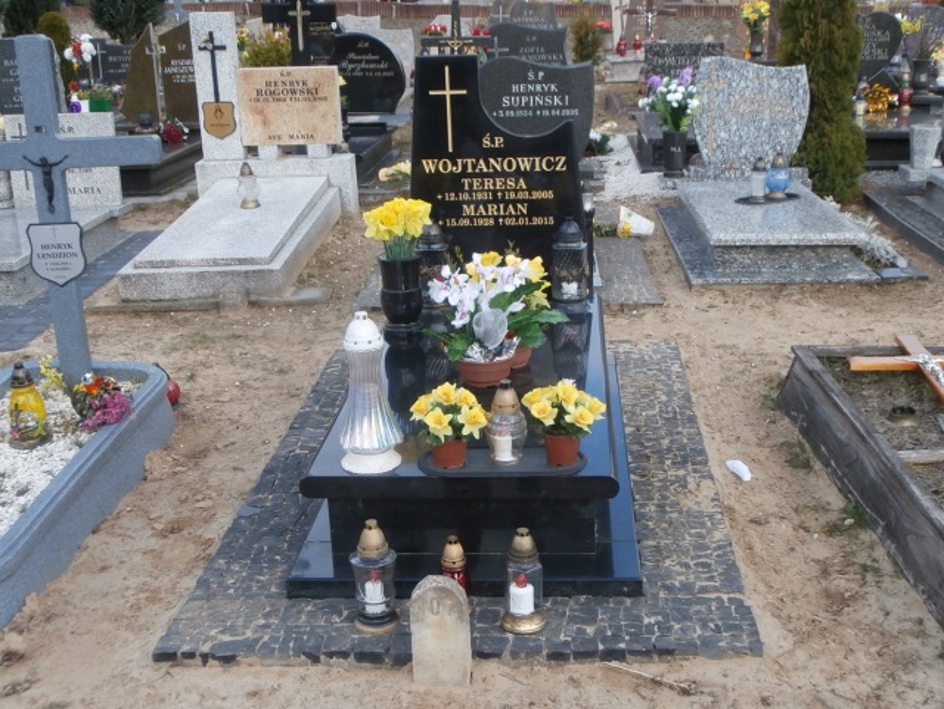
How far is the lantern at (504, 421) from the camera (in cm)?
286.0
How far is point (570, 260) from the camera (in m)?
4.101
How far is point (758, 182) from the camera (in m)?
6.184
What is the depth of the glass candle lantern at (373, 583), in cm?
270.4
